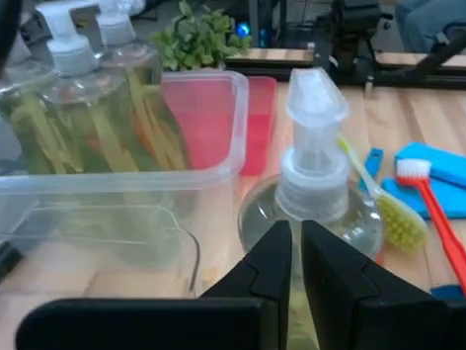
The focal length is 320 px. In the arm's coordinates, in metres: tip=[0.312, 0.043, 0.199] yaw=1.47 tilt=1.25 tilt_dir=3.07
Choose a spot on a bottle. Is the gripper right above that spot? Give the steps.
Bottle: pixel (312, 193)
Going straight down, the gripper lands: below the picture
Gap right in the picture ≈ 0.006 m
Gap up in the picture ≈ 0.010 m
Picture right, in the arm's axes = (cos(yaw), sin(yaw)) = (cos(1.47), sin(1.47)) = (0.101, 0.995)
Picture up, in the arm's axes = (-sin(yaw), cos(yaw)) = (-0.995, 0.101)
Move = gap right × picture right + gap up × picture up = 0.006 × (0.101, 0.995) + 0.010 × (-0.995, 0.101) = (-0.009, 0.007) m
Goal = tip + move = (0.312, 0.043) + (-0.009, 0.007) = (0.303, 0.050) m
Distance to move = √((-0.009)² + 0.007²) = 0.011 m
Lined up (within 0.02 m)? 0.011 < 0.02, so yes
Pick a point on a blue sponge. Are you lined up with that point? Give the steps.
Blue sponge: pixel (459, 169)
Going straight down, the gripper lands: below the picture
Gap right in the picture ≈ 0.209 m
Gap up in the picture ≈ 0.236 m
Picture right, in the arm's axes = (cos(yaw), sin(yaw)) = (cos(1.47), sin(1.47)) = (0.101, 0.995)
Picture up, in the arm's axes = (-sin(yaw), cos(yaw)) = (-0.995, 0.101)
Move = gap right × picture right + gap up × picture up = 0.209 × (0.101, 0.995) + 0.236 × (-0.995, 0.101) = (-0.214, 0.232) m
Goal = tip + move = (0.312, 0.043) + (-0.214, 0.232) = (0.098, 0.275) m
Distance to move = √((-0.214)² + 0.232²) = 0.316 m
Lined up (within 0.02 m)? 0.316 ≥ 0.02, so no
